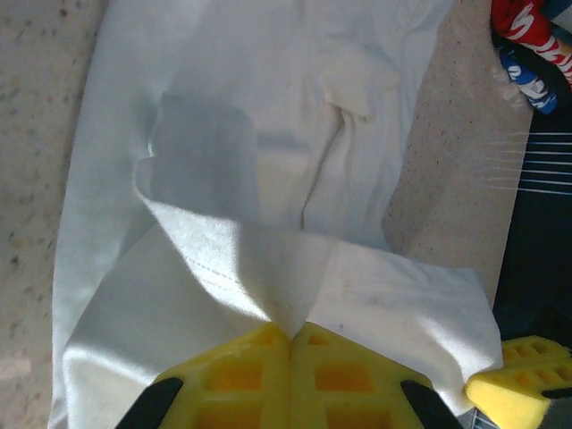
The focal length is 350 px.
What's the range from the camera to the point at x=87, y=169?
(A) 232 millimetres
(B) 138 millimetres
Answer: B
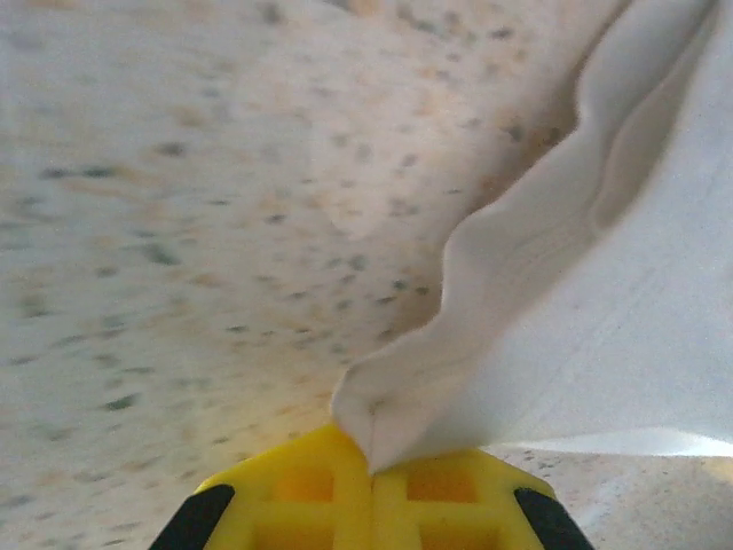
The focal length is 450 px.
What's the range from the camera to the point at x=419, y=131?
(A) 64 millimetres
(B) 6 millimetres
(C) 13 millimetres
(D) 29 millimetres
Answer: A
